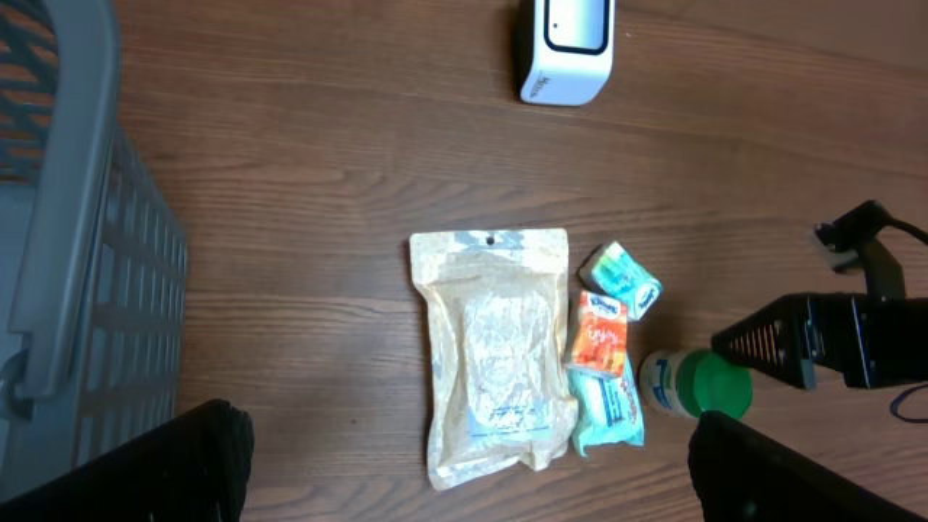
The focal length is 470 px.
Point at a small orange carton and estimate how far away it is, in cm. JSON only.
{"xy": [598, 350], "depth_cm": 43.9}
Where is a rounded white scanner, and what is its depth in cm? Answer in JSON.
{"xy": [561, 38], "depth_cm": 46.8}
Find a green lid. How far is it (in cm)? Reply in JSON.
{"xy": [714, 382], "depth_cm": 41.7}
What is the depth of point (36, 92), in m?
0.256
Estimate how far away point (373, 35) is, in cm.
49.0
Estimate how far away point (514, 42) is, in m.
0.534
